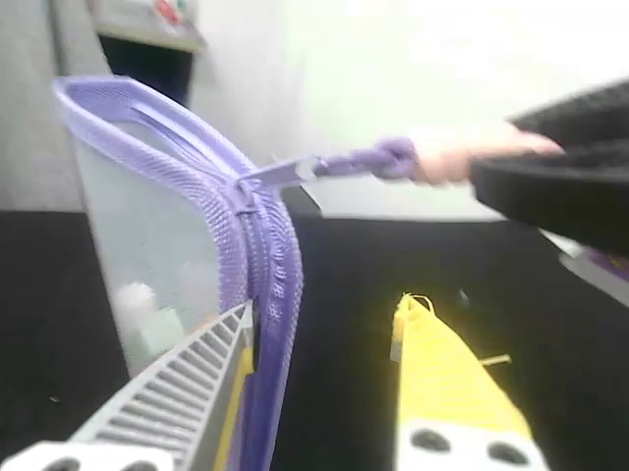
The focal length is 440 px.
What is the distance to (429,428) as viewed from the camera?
83 mm

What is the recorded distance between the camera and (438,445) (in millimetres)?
82

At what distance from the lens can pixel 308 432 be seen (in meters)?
0.34

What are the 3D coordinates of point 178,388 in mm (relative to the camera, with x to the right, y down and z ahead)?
(-26, 29, 86)

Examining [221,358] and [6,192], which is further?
[6,192]

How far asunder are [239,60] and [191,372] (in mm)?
1774

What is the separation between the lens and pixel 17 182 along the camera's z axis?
48.7cm

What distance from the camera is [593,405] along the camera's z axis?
40.1 centimetres

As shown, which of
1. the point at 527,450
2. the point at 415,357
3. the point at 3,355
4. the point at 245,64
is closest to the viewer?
the point at 527,450

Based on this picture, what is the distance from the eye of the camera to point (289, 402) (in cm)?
35.8

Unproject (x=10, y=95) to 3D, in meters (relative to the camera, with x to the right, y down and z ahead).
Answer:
(-0.318, -0.148, 0.463)

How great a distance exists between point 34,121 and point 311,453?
440 mm

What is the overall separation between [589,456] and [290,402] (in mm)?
239

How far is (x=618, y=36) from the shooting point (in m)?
0.73

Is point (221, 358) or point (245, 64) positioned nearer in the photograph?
point (221, 358)

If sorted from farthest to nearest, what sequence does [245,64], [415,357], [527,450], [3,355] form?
[245,64]
[3,355]
[415,357]
[527,450]

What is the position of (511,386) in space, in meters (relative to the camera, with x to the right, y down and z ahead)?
(0.181, 0.137, 0.410)

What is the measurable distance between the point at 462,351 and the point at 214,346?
2.41 inches

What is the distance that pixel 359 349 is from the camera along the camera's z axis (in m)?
0.43

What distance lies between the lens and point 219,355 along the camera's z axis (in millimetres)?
100

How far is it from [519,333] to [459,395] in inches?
17.30
